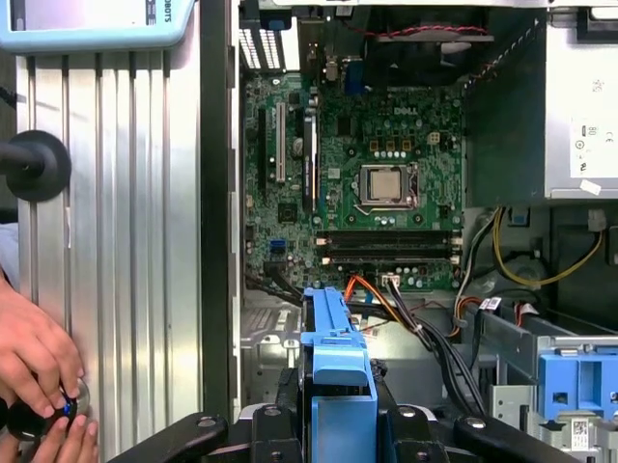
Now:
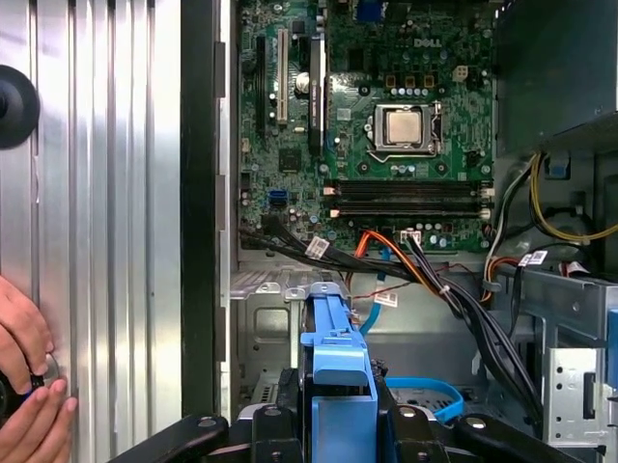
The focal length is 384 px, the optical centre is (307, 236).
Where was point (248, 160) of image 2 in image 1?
[252, 213]
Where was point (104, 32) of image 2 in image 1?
[126, 101]
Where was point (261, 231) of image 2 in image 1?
[263, 275]
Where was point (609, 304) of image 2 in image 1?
[540, 350]
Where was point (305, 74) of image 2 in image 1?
[300, 140]
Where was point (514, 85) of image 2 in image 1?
[480, 147]
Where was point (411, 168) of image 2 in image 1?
[392, 219]
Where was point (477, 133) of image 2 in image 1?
[448, 188]
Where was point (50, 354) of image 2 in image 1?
[81, 379]
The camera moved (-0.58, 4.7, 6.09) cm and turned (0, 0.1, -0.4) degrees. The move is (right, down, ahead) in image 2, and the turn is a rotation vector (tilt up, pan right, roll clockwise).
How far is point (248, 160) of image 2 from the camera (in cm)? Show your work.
In image 1: (252, 213)
Lens distortion: small
Without the rotation = (252, 213) rotated by (0, -0.1, 0.4) degrees = (251, 213)
Parallax in y = 213 - 160 = 53 px
Pixels from centre = 213 - 236 = -23 px
Depth = (focal length * move down - pixels from centre * move ahead) / parallax = (384 * 4.7 - (-23) * 6.09) / 53 = (1804.8 - (-140.07)) / 53 = 1944.87 / 53 = 36.7 cm
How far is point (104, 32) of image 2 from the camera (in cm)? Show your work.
In image 1: (126, 101)
Lens distortion: small
Without the rotation = (126, 101) rotated by (0, -0.1, 0.4) degrees = (126, 100)
Parallax in y = 100 - 32 = 68 px
Pixels from centre = 100 - 236 = -136 px
Depth = (focal length * move down - pixels from centre * move ahead) / parallax = (384 * 4.7 - (-136) * 6.09) / 68 = (1804.8 - (-828.24)) / 68 = 2633.04 / 68 = 38.7 cm
